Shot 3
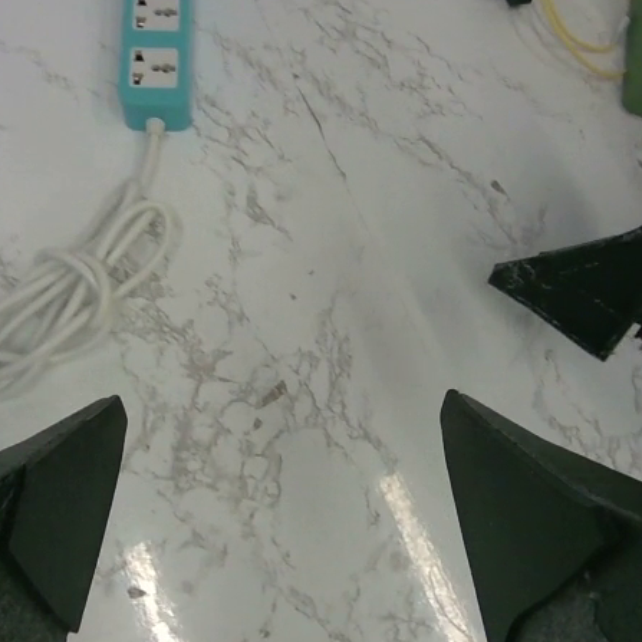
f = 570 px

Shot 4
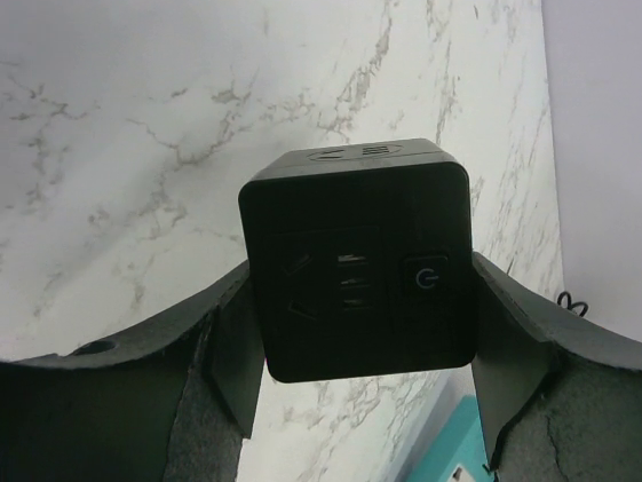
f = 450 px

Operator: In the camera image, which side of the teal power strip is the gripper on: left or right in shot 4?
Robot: Left.
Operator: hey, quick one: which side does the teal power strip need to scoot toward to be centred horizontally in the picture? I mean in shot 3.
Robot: Right.
